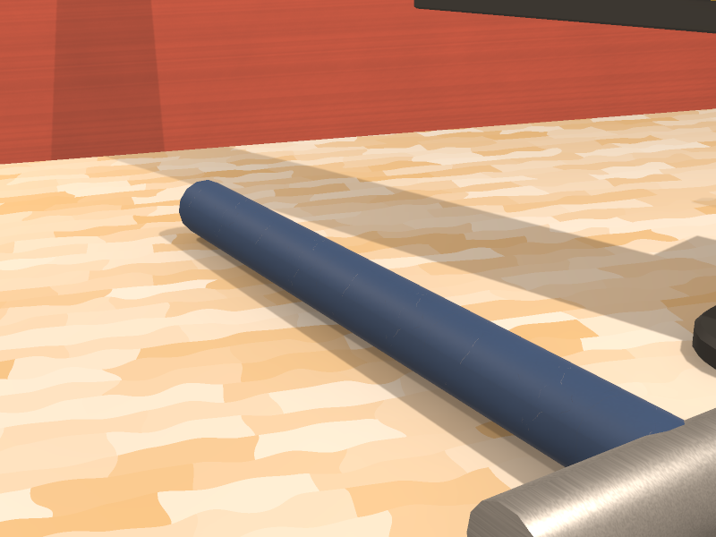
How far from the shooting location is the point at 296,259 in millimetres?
367

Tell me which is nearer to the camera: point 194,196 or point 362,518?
point 362,518

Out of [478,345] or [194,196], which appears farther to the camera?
[194,196]

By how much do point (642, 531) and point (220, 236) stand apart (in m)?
0.246

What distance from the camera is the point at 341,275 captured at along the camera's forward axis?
0.344 m

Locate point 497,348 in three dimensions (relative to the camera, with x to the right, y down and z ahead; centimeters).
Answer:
(3.9, 2.2, 28.2)

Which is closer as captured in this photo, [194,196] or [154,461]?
[154,461]

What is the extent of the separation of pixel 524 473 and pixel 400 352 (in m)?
0.063

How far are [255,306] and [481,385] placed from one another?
125 mm

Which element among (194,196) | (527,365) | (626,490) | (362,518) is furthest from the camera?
(194,196)

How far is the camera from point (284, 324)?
14.31 inches

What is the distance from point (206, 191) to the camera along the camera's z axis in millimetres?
441

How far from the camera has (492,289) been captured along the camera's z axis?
0.391 meters

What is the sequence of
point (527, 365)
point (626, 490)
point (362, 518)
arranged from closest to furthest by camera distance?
point (626, 490) < point (362, 518) < point (527, 365)

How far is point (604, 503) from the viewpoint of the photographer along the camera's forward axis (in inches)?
8.25

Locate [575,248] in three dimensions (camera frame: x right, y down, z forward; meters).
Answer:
(0.093, -0.009, 0.434)

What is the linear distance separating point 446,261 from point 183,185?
0.183m

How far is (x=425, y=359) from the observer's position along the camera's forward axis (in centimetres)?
30.1

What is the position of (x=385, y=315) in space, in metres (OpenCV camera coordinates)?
(0.009, 0.015, 0.319)

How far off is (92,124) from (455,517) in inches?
18.98

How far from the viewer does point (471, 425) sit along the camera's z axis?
0.955 feet

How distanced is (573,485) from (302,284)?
0.167 meters

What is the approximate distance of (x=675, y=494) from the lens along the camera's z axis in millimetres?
217
